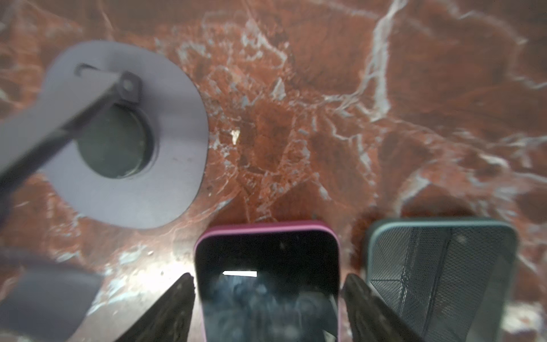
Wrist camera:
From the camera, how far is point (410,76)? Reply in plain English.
The depth of point (410,76) is 9.1 cm.

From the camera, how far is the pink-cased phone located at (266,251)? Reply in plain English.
The depth of the pink-cased phone located at (266,251) is 9.3 cm.

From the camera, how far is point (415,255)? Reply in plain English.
The depth of point (415,255) is 9.7 cm.

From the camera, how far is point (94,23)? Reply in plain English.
The depth of point (94,23) is 8.7 cm.

